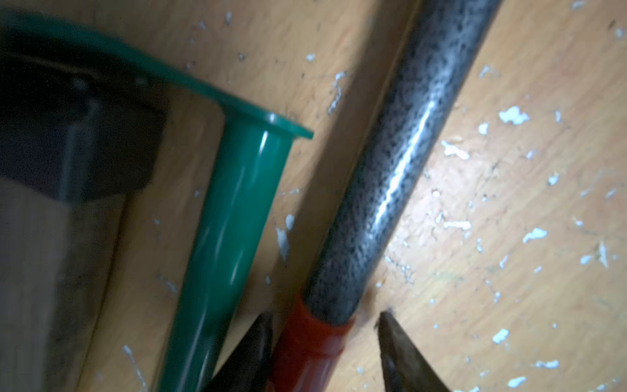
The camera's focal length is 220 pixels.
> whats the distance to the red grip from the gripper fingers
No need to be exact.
0.02 m.
